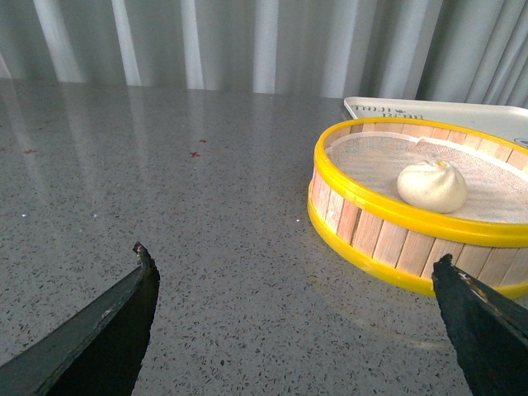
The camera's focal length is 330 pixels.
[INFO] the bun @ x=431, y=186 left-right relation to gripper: right
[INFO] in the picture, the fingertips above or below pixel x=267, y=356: above
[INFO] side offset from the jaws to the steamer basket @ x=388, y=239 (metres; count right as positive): 0.082
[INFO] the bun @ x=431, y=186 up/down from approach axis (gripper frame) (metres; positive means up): -0.058
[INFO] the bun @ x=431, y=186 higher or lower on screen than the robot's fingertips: higher
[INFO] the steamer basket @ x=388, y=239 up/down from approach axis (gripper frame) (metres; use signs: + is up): -0.073
